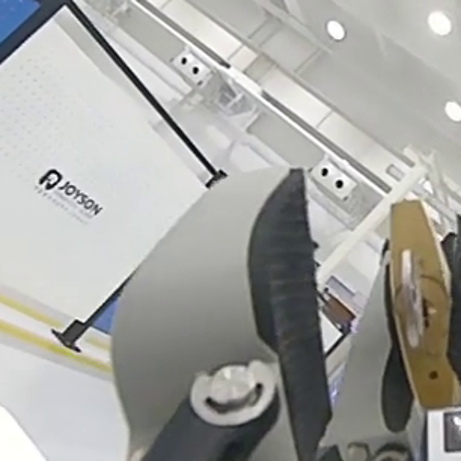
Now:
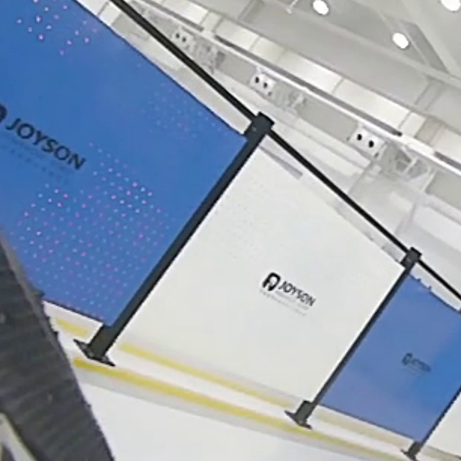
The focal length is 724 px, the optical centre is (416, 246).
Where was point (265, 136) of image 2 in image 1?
[65, 7]
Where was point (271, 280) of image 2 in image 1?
[51, 178]
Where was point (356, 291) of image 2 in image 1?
[148, 213]
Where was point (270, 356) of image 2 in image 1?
[37, 263]
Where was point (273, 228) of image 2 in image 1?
[58, 122]
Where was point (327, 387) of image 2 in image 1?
[101, 315]
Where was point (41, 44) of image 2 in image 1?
out of view
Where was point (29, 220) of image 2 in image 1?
out of view
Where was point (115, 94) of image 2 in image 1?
out of view
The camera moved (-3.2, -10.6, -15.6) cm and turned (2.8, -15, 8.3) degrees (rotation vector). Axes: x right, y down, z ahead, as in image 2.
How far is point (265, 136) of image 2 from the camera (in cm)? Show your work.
Match in image 1: (65, 7)
Lens distortion: too large to triangulate
Depth by eye: about 293.0 cm
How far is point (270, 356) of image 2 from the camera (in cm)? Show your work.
Match in image 1: (37, 263)
Lens distortion: too large to triangulate
Depth by eye: about 361.6 cm
